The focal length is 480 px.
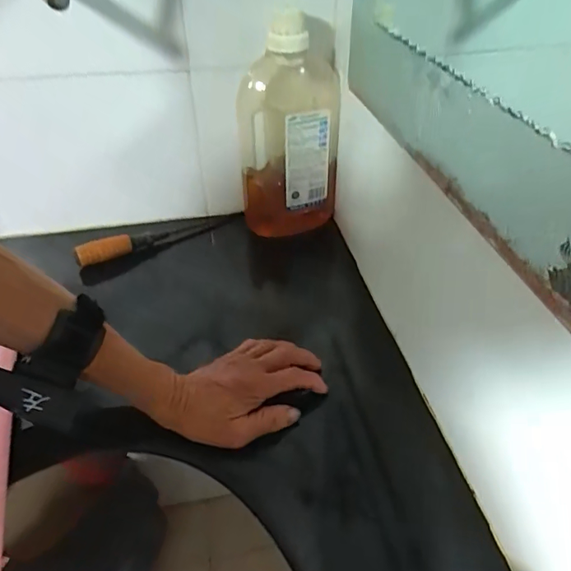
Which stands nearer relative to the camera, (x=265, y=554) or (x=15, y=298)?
(x=15, y=298)

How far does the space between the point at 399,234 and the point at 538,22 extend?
28.6 centimetres

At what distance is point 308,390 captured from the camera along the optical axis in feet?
1.394

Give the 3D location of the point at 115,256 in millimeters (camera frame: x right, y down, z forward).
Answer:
(-210, -36, 601)

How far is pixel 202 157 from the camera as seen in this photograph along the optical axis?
0.620 metres

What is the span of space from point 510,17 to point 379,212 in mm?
233

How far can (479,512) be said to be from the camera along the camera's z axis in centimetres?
35.7

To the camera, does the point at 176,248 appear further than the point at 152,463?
No

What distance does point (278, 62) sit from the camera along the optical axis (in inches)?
20.46

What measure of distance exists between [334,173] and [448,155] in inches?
10.25

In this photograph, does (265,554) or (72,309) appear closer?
(72,309)

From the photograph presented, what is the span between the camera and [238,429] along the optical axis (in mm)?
387

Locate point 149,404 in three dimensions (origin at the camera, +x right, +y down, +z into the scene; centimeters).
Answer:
(-10.9, 9.5, 38.7)

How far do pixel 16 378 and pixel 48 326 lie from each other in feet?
0.142

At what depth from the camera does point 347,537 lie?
24.09 inches

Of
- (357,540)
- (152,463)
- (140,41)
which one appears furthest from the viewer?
(152,463)

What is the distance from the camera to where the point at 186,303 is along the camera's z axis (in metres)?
0.606

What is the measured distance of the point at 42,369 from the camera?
35.6cm

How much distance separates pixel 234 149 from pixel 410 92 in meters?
0.254

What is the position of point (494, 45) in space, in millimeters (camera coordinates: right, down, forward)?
(231, -265, 535)

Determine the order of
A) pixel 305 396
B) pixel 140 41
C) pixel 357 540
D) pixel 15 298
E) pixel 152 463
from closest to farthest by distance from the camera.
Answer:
pixel 15 298, pixel 305 396, pixel 140 41, pixel 357 540, pixel 152 463

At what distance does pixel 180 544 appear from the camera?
1199 millimetres

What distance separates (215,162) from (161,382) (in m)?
0.319
